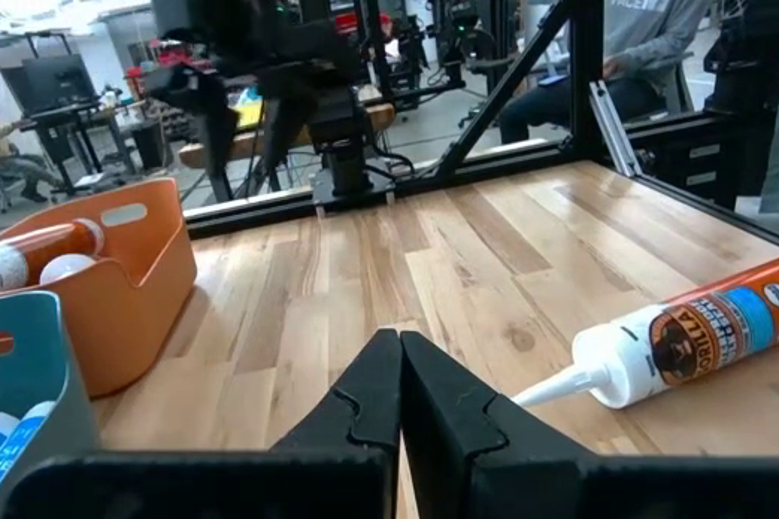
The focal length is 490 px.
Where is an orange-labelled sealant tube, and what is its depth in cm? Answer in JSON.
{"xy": [682, 337], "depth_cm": 29.0}
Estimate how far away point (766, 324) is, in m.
0.301
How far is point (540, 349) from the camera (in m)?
0.366
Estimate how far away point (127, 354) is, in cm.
42.0
